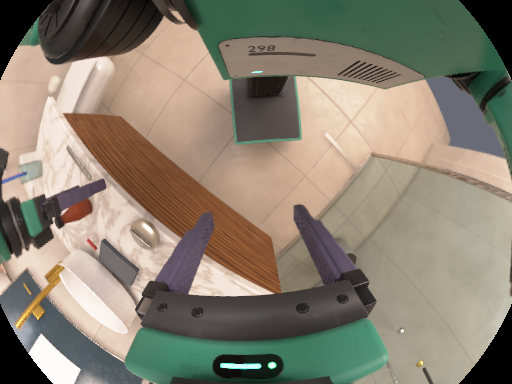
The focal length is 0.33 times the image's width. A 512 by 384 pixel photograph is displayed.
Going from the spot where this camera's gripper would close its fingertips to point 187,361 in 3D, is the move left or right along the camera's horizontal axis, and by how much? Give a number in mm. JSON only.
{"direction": "left", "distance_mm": 17}

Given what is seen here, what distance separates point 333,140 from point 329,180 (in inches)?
12.62

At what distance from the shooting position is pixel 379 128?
1129 millimetres

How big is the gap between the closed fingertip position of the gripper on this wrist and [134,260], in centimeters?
48.1

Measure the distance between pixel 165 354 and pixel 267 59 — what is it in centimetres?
20.4

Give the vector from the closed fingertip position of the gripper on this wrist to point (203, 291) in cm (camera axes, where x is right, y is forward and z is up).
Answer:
(-15.6, 26.4, -27.6)

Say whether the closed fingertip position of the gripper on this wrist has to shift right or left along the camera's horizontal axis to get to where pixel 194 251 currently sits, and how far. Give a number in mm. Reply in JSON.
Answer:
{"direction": "left", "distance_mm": 39}

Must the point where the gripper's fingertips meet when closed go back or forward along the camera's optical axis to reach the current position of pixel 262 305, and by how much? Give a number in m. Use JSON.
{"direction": "back", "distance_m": 0.117}

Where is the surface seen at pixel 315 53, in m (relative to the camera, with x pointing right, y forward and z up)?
(0.054, 0.109, 0.126)

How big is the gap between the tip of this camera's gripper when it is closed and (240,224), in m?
0.73

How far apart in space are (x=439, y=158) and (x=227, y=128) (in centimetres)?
215.1

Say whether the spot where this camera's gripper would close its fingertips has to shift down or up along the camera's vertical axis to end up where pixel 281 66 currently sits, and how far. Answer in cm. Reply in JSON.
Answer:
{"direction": "up", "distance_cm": 15.8}

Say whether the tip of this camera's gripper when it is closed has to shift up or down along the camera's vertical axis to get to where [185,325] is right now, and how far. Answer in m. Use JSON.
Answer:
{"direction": "down", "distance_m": 0.021}

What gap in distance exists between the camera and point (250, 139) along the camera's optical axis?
0.93 metres

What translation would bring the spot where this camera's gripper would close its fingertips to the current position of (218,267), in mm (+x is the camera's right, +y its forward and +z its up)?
(-99, 251, -180)

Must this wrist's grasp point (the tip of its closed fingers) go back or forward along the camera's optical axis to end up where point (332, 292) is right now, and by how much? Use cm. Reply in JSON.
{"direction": "back", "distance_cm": 11.6}

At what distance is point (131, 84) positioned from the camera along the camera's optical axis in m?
0.97

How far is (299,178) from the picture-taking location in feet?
4.11

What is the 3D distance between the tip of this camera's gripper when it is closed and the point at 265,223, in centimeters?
121.8

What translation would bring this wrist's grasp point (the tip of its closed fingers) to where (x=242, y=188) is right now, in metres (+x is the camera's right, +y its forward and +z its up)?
(-0.099, 1.101, 0.051)
